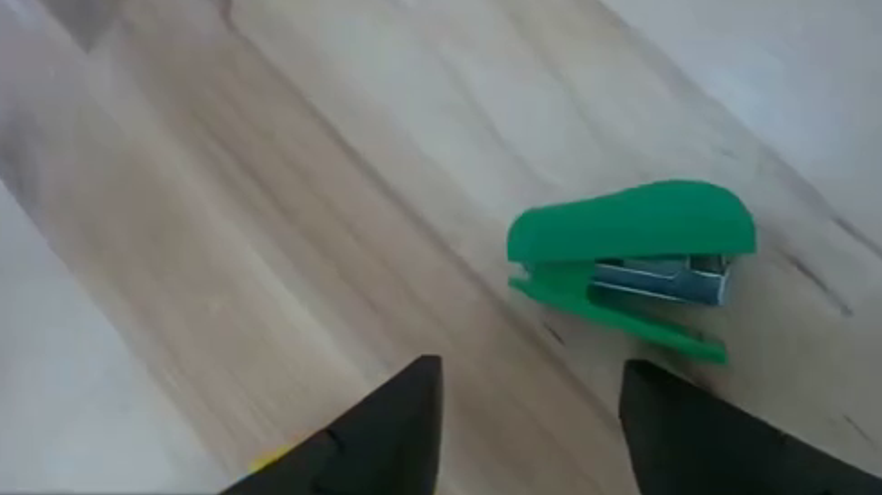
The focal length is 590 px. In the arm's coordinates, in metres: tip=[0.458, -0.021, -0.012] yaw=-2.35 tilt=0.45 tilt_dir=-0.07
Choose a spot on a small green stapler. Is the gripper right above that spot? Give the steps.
Small green stapler: pixel (633, 268)
Going straight down, the gripper lands at: (537, 380)
Offset right in the image ≈ 0.017 m
Offset up in the image ≈ 0.021 m
Image right, in the arm's axes = (cos(yaw), sin(yaw)) = (cos(-2.35), sin(-2.35)) = (-0.703, -0.711)
Image up, in the arm's axes = (-sin(yaw), cos(yaw)) = (0.711, -0.703)
Move = offset right × image right + offset up × image up = 0.017 × (-0.703, -0.711) + 0.021 × (0.711, -0.703) = (0.003, -0.027) m
New position = tip + move = (0.458, -0.021) + (0.003, -0.027) = (0.461, -0.048) m
Distance to move = √(0.003² + (-0.027)²) = 0.027 m
Lined up (within 0.02 m)? 0.027 ≥ 0.02, so no
